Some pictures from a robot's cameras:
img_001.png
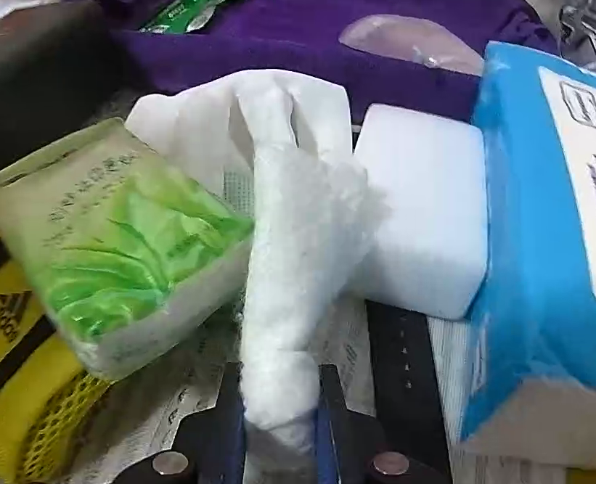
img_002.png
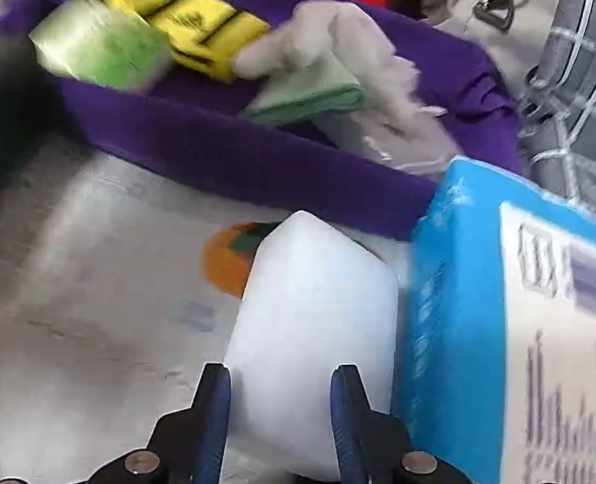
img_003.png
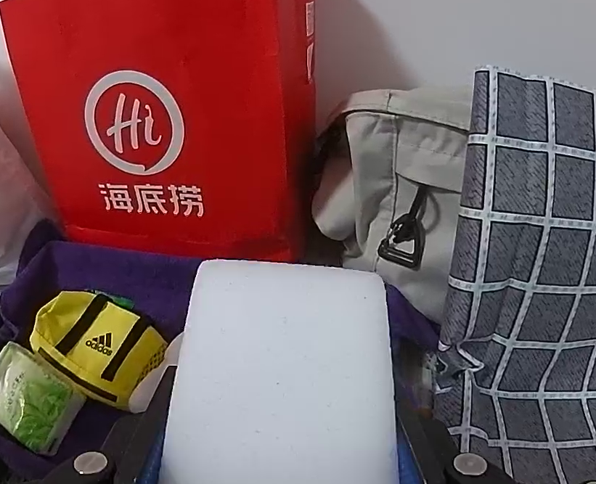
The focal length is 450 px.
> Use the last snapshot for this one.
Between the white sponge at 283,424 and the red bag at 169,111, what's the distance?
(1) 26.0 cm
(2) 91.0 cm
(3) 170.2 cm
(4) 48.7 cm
1
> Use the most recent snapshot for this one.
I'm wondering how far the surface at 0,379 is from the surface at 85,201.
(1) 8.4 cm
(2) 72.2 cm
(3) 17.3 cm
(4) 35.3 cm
3
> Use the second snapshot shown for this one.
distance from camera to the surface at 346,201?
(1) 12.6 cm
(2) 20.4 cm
2
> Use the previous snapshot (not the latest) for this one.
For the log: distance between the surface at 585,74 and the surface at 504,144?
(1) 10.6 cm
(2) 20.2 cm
1
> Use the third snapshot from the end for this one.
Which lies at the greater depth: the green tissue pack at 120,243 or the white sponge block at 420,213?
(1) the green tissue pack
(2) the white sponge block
2
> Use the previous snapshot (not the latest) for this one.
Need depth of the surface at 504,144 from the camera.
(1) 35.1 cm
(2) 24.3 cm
2
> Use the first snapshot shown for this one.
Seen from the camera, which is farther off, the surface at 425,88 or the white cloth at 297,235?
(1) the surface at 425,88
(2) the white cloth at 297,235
1
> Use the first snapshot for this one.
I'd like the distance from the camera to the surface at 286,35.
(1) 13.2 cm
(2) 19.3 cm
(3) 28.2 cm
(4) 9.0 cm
3
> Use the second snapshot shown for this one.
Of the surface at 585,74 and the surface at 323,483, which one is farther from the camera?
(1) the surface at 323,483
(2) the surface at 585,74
2
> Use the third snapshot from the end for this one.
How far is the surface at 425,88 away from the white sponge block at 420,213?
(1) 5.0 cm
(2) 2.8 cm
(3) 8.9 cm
3
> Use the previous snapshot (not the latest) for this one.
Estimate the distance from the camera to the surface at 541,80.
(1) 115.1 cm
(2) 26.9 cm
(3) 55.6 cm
2
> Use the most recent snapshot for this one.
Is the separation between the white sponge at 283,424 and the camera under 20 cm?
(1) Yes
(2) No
1
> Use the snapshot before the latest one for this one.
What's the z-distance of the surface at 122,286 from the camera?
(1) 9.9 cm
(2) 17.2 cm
2
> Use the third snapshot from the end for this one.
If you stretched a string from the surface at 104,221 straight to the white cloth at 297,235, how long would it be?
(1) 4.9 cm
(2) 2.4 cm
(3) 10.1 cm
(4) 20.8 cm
1
